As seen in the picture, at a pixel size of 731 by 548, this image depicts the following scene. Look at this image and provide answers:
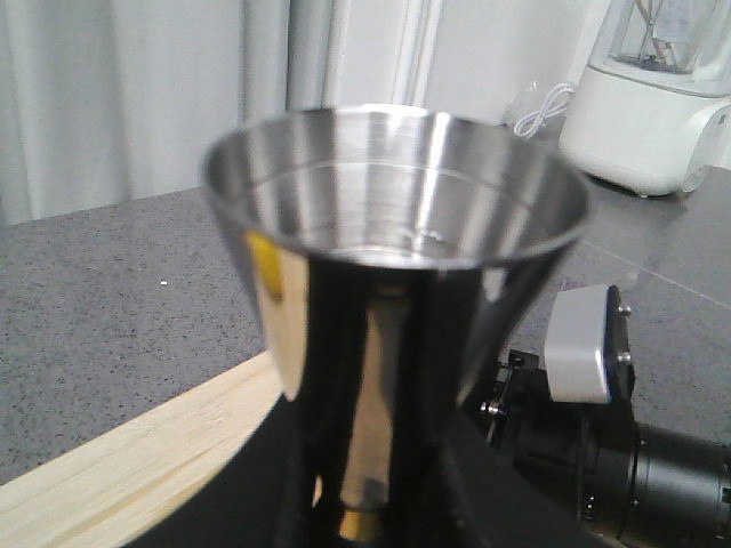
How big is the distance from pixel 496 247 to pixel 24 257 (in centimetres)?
52.0

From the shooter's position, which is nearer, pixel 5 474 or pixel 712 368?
pixel 5 474

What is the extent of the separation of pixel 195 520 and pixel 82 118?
1.904ft

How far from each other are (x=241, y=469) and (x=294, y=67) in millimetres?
720

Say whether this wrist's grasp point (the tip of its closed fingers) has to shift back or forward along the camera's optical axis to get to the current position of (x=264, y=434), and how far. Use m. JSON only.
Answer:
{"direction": "back", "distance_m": 0.036}

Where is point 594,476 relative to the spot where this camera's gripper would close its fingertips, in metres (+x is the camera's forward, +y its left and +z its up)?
(0.147, -0.106, -0.072)

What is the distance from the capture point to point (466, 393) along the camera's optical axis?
0.076 metres

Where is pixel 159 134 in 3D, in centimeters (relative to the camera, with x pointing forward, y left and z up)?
(63.6, 23.2, 13.1)

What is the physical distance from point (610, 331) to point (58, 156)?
20.65 inches

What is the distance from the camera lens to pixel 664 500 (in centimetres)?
25.4

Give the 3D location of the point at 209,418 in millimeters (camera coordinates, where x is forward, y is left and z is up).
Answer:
(353, 98, -104)

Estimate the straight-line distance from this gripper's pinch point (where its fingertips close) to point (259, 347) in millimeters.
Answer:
341

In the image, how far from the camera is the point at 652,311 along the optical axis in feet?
1.879

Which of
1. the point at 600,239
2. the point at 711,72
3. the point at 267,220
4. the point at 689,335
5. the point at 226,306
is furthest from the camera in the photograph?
the point at 711,72

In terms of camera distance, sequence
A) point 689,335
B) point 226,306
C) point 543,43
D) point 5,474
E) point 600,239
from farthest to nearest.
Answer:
point 543,43, point 600,239, point 689,335, point 226,306, point 5,474

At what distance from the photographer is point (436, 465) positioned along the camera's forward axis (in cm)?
7.7

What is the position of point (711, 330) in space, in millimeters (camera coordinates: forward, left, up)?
(558, -338, -78)

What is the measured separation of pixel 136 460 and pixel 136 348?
122mm

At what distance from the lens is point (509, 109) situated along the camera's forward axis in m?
1.093

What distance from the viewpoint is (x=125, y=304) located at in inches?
18.46

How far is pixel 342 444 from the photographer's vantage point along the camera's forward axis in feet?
0.252

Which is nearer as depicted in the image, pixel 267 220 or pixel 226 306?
pixel 267 220

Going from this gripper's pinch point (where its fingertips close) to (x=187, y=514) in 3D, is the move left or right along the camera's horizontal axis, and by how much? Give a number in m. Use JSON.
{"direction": "left", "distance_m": 0.019}

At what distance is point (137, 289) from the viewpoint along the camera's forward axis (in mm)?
488

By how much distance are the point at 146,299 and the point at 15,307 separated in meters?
0.095

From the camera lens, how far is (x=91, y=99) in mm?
556
